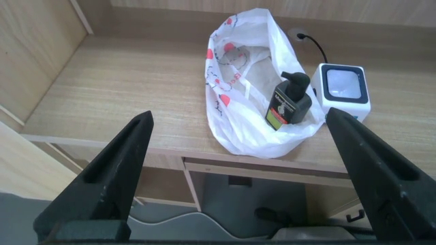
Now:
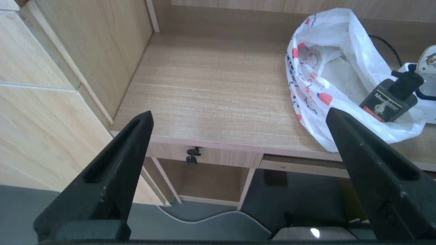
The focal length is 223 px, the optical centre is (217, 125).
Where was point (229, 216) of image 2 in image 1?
[190, 217]
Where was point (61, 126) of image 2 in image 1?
out of view
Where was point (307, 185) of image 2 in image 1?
[271, 185]
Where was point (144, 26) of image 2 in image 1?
[71, 28]
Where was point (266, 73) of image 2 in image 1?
[191, 75]
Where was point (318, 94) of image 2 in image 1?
[219, 95]
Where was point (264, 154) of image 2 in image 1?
[182, 157]
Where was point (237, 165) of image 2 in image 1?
[164, 167]
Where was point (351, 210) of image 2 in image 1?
[311, 210]
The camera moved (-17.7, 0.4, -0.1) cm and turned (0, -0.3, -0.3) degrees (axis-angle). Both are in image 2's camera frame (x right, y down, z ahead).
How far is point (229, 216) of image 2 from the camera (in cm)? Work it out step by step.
In image 1: (190, 217)
Lens distortion: small
Corrected for the turn = (190, 217) rotated by (0, 0.3, 0.3) degrees = (191, 217)
Disparity in x = 191 - 229 = -38 px
Pixels from centre = 191 - 217 = -26 px
Depth = (focal length · move right - pixels from centre · move ahead) / disparity = (223 · (-17.7) - (-26) · (-0.1)) / (-38) = (-3947.1 - 2.6) / (-38) = -3949.7 / (-38) = 103.9 cm
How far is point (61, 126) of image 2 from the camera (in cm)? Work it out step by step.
In image 1: out of view, so can't triangulate
Depth ≈ 44.8 cm
